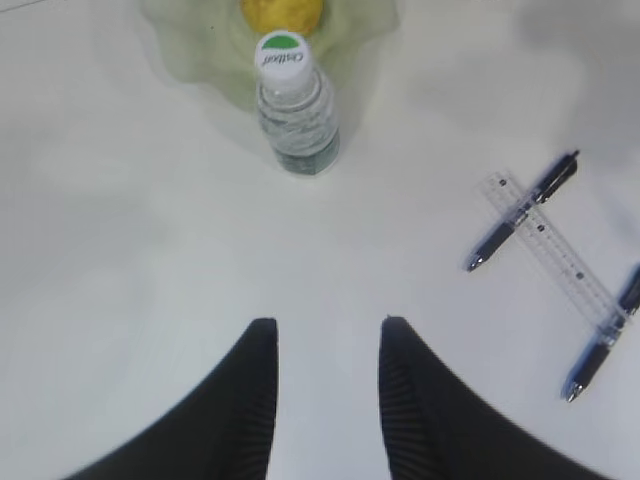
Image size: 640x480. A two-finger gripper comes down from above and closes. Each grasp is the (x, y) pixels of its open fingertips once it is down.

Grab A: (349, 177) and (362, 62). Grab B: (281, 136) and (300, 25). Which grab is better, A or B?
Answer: B

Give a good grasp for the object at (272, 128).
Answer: [[234, 97], [349, 87]]

